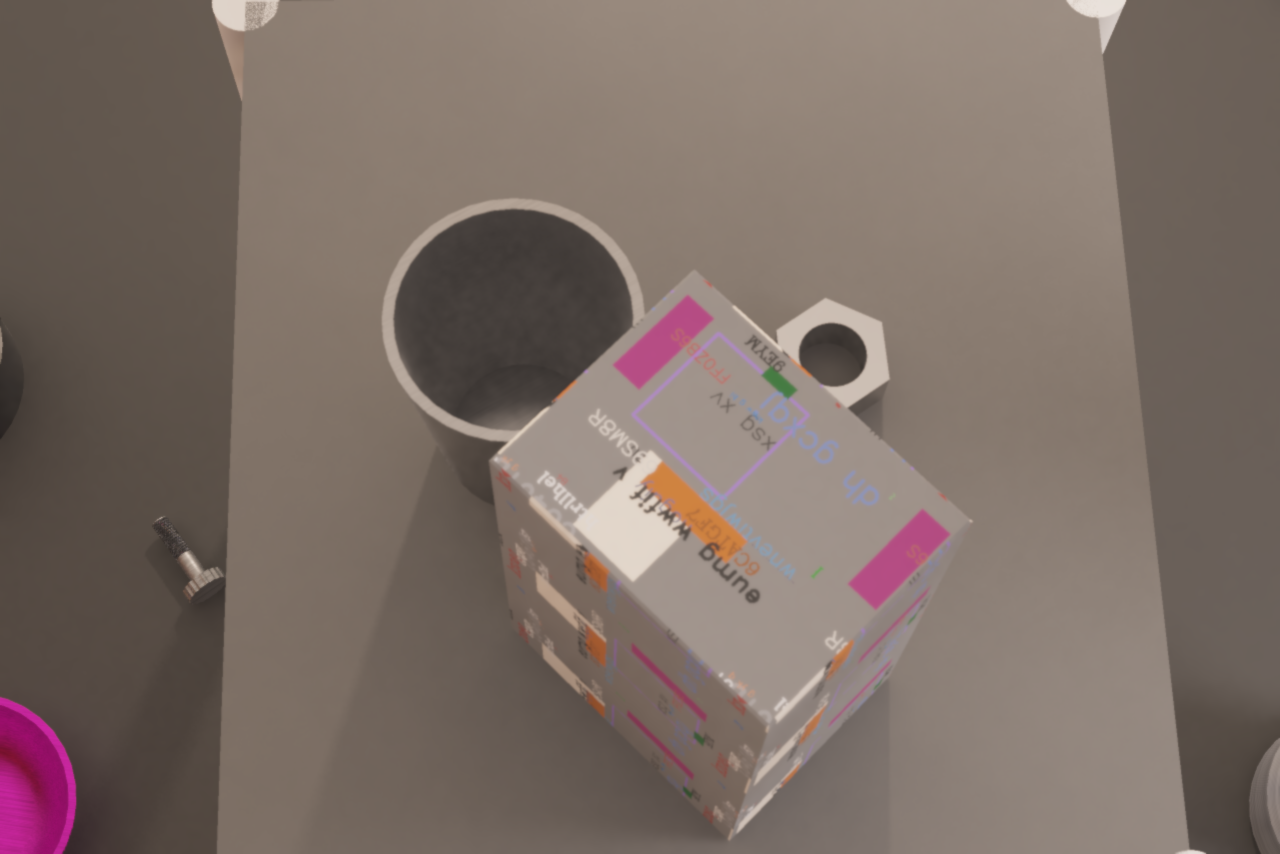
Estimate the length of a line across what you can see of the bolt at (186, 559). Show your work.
True span ≈ 4.2 cm
Edge pixels: (157, 519), (212, 595)
Span in the image = √((212 - 157)² + (595 - 519)²) = 94 px
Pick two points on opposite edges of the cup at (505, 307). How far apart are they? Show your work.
True span ≈ 7.1 cm
Edge pixels: (420, 416), (579, 214)
Span in the image = √((579 - 420)² + (416 - 214)²) = 257 px
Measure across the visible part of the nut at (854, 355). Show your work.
True span ≈ 3.3 cm
Edge pixels: (805, 311), (886, 385)
Span in the image = √((886 - 805)² + (385 - 311)²) = 110 px
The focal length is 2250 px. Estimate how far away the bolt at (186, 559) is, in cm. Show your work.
Distance from the camera = focal length · true span / span in the image = 2250 · 4.2 / 94 = 100.5 cm
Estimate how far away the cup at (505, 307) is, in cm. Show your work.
Distance from the camera = focal length · true span / span in the image = 2250 · 7.1 / 257 = 62.2 cm
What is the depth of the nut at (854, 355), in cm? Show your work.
Distance from the camera = focal length · true span / span in the image = 2250 · 3.3 / 110 = 67.5 cm
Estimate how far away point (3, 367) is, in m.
0.982
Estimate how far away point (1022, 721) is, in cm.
66.0
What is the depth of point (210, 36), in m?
1.077
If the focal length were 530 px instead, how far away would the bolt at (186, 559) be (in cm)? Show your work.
Distance from the camera = focal length · true span / span in the image = 530 · 4.2 / 94 = 23.7 cm
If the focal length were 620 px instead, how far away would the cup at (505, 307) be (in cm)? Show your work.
Distance from the camera = focal length · true span / span in the image = 620 · 7.1 / 257 = 17.1 cm
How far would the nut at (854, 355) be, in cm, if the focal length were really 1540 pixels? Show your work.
Distance from the camera = focal length · true span / span in the image = 1540 · 3.3 / 110 = 46.2 cm
